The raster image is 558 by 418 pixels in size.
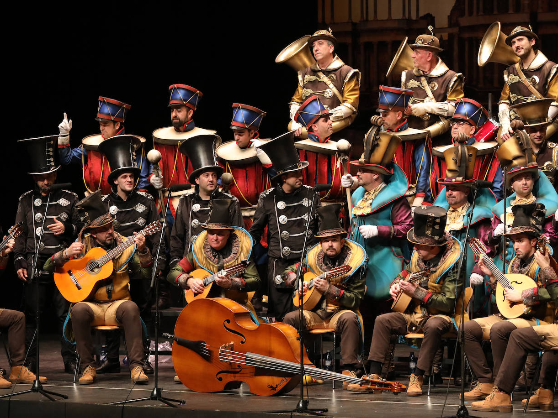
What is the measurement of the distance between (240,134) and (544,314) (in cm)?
480

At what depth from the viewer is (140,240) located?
1395 centimetres

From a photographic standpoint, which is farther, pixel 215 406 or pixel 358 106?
pixel 358 106

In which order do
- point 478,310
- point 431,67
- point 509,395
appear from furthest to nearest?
point 431,67, point 478,310, point 509,395

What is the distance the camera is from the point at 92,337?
14.2m

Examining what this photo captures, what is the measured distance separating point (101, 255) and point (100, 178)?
286 centimetres

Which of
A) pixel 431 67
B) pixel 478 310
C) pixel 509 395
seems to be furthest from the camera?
pixel 431 67

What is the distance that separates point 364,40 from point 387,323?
6.59 m

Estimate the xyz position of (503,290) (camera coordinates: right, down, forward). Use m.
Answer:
(1.54, 0.56, 12.09)

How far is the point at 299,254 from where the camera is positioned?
14.2 meters

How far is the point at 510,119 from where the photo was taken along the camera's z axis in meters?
14.9

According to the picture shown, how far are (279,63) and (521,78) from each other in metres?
4.08

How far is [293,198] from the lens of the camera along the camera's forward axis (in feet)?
47.6

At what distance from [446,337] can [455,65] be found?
606 cm

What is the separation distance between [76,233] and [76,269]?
1.06 metres

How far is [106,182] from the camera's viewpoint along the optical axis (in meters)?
16.7

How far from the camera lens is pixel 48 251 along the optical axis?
1490 centimetres

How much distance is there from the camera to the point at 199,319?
12.7 metres

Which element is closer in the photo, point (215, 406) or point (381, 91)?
point (215, 406)

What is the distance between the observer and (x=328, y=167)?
1553cm

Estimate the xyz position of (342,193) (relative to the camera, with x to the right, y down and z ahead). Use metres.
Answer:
(0.57, -0.14, 15.57)

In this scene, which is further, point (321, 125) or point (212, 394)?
point (321, 125)

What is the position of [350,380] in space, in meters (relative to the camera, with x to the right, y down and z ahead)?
(0.47, 1.12, 11.52)
